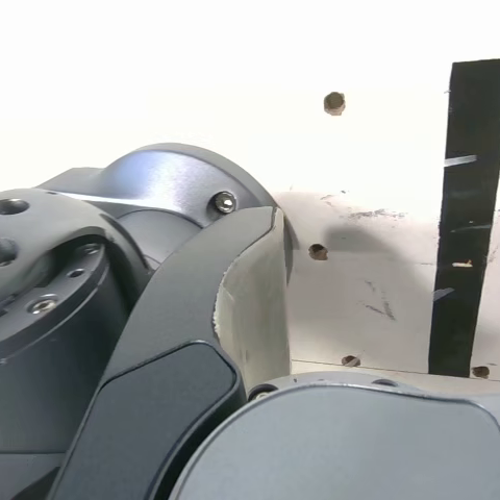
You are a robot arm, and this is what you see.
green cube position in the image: No green cube visible
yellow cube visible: 0
